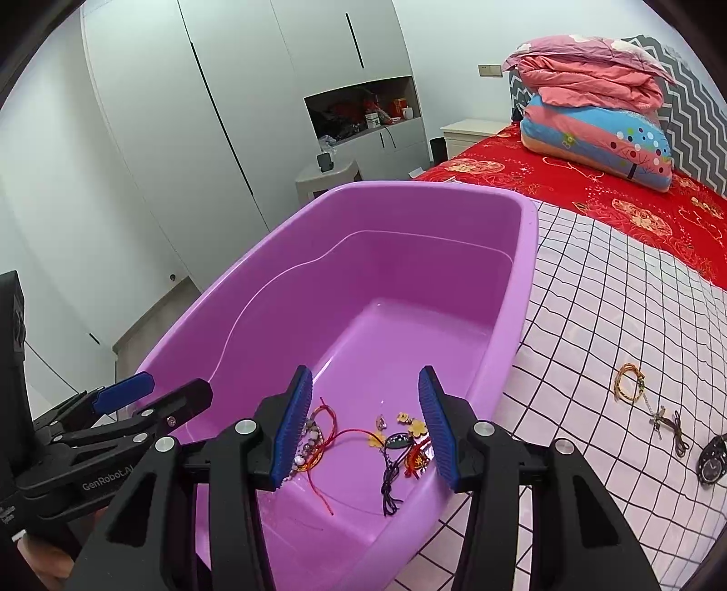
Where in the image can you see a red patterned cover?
[614,196]

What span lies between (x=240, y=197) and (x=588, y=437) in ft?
5.278

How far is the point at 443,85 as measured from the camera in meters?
1.534

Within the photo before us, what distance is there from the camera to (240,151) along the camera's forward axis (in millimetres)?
1176

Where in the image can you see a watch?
[714, 459]

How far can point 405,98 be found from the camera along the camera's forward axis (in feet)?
5.877

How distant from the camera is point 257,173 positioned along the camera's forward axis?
1300 millimetres

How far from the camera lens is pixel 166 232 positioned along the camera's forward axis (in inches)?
43.58

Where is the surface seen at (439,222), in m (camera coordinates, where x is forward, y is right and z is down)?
(0.297, 0.083, -0.099)

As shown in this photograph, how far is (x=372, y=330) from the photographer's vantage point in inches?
15.76

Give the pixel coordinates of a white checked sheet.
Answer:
(614, 318)

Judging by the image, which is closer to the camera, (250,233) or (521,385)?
(521,385)

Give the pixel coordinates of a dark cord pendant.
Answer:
(391, 473)

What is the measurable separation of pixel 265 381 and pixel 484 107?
2.147 m

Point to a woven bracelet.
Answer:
(629,382)

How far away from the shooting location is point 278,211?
1494 millimetres

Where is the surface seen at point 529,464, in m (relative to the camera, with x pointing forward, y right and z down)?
(0.066, 0.051, 0.048)

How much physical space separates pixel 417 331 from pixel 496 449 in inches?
12.27

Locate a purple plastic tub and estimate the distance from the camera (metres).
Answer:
(527, 255), 0.165 metres

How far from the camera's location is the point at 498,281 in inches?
11.27

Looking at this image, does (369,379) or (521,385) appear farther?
(369,379)

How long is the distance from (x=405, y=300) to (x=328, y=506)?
0.970ft

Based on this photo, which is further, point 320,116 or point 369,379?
point 320,116
